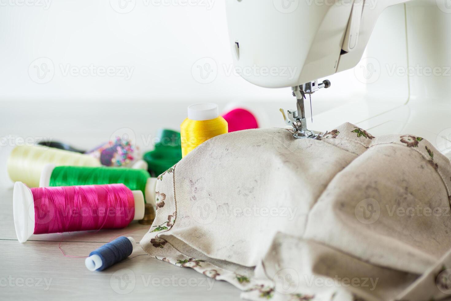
How far back is the yellow thread spool located at 38,158 relative to the white spool end cap located at 23,211, as seen by the camera? Report lengths in millimetres. Use a full sentence. Relative to the camera, the yellow thread spool located at 38,158 is deeper than the white spool end cap located at 23,211 by 116 mm.
How far back is the green thread spool located at 99,177 relative to the small blue spool located at 110,253, as seen by the camera? Report lengths in millimetres. Use a full sentence. Relative to the camera, the green thread spool located at 99,177 is deeper than the small blue spool located at 110,253 by 97 mm.
Work out how far the yellow thread spool located at 38,158 is from the green thread spool located at 99,177. Report lengths in millimetres. Use a full sentence. distance from the yellow thread spool located at 38,158 to the green thread spool located at 99,177 is roughly 85 mm
I want to know how far the pink thread spool located at 74,209 is from the camera. Report lengths in millimetres. Use a full sentence. The pink thread spool located at 74,209 sits 484 mm from the camera.
Please determine how far apart the white spool end cap located at 23,211 and the pink thread spool located at 74,209 are. Report lengths in millimetres. Use a full sentence. The actual distance between the white spool end cap located at 23,211 and the pink thread spool located at 74,209 is close to 34 mm.
i need the depth for the point at 410,200
Report lengths in millimetres. Use a full sentence. The point at 410,200 has a depth from the camera of 404 mm.
Camera distance of the point at 332,197? Report lengths in millimetres. Use a full sentence. Measured from the camera, the point at 332,197 is 390 mm away.
Guess how far the point at 336,12 is from the lens. Report lengths in millimetres. Use a full sentence. In this image, the depth of the point at 336,12 is roughly 419 mm.
